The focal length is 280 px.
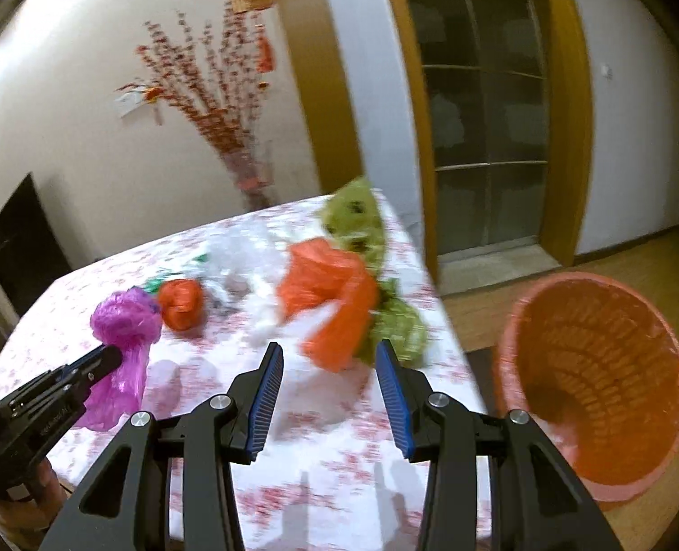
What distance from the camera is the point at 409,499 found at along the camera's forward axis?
12.8 cm

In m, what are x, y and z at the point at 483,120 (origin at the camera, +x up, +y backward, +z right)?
(0.755, -1.071, 0.708)

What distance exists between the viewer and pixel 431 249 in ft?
3.661

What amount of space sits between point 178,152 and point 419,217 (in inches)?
37.13

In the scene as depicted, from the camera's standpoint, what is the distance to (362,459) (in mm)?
158

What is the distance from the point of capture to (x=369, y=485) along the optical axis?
0.141 metres

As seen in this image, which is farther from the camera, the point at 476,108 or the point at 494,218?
the point at 494,218

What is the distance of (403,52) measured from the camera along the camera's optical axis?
0.671 metres

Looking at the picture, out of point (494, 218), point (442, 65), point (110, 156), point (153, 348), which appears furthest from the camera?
point (494, 218)

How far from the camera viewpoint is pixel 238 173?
591mm

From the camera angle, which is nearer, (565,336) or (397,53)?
(565,336)

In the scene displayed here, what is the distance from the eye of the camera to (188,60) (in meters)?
0.389

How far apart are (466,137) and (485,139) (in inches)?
4.45

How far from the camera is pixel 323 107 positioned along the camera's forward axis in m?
0.772

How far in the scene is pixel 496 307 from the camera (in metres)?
1.198

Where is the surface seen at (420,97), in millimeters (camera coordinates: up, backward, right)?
(596, -765, 276)

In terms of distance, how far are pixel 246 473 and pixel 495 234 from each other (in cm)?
168.0

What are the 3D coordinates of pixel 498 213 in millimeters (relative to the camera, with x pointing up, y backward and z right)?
(354, -1373, 904)

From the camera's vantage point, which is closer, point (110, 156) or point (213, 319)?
point (213, 319)

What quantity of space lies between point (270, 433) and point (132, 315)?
0.142 metres

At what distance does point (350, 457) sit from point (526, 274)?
5.090 ft

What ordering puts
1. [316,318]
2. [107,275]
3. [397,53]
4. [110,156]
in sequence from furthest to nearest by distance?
[110,156] > [397,53] > [107,275] > [316,318]

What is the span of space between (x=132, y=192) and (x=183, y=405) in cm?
105.3
